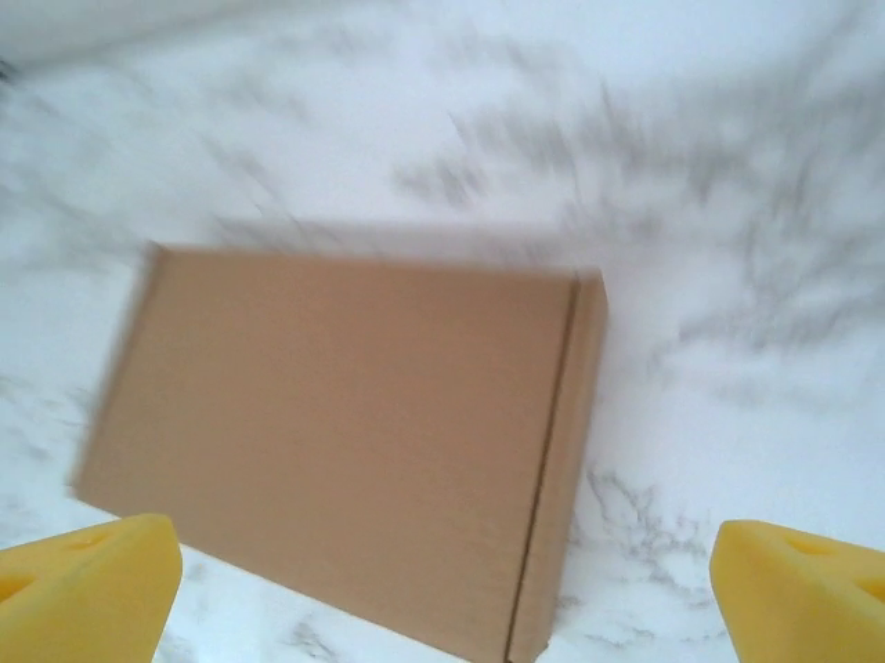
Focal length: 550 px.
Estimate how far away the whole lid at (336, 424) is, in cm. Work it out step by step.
True span: about 16.0 cm
Endpoints: (306, 594), (367, 259)
Span in the image = sqrt((367 - 306)^2 + (594 - 259)^2) = 341 px
Distance from the camera = focal length * true span / span in the image = 550 * 16.0 / 341 = 25.8 cm
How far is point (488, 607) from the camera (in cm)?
20.9
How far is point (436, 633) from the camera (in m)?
0.214
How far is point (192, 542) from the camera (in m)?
0.273
